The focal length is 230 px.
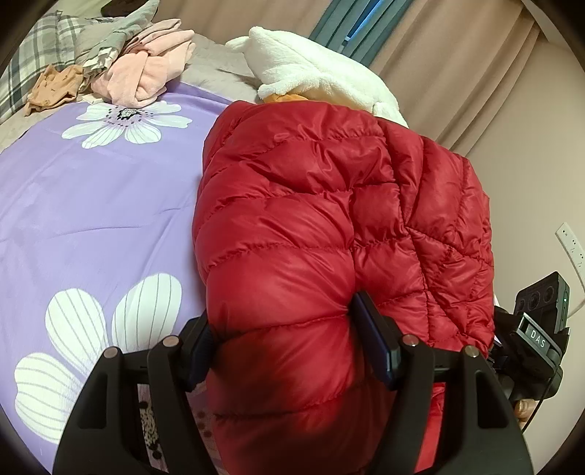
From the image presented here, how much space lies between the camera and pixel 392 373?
0.217 feet

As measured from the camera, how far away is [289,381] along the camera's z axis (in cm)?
7.7

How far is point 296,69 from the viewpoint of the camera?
332mm

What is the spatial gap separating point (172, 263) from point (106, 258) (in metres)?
0.065

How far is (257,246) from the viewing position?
0.328ft

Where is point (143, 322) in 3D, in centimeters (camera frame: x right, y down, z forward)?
(-11.4, 6.3, 13.9)

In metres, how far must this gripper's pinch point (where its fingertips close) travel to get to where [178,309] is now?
0.098

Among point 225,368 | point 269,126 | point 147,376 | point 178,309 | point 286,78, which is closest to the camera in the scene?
point 147,376

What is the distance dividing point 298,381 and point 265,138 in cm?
12.7

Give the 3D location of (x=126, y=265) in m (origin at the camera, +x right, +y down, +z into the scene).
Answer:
(-0.144, 0.021, 0.157)

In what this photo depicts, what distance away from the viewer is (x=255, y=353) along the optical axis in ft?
0.272

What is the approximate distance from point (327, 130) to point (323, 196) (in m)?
0.047

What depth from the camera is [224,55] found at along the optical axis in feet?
1.481

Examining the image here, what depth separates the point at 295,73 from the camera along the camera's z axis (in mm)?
339

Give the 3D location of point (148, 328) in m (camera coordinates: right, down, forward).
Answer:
(-0.110, 0.067, 0.138)

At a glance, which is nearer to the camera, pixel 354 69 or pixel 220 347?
pixel 220 347

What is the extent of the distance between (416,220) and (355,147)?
6.1 centimetres

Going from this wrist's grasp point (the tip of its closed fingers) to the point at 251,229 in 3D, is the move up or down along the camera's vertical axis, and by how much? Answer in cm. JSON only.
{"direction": "up", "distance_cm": 4.0}

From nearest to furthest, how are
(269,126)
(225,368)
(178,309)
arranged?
(225,368), (269,126), (178,309)

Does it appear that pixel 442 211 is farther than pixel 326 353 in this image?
Yes

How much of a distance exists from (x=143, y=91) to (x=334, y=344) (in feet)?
1.664

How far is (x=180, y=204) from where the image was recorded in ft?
0.738

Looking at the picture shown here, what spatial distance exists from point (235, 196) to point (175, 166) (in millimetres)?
202

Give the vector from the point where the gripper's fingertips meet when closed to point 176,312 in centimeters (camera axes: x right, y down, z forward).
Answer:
(-9.2, 2.2, 2.6)

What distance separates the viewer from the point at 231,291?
0.091m

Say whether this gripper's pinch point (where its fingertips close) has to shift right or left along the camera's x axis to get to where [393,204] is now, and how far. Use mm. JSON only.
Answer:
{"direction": "right", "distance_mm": 62}

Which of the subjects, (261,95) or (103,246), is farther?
(261,95)
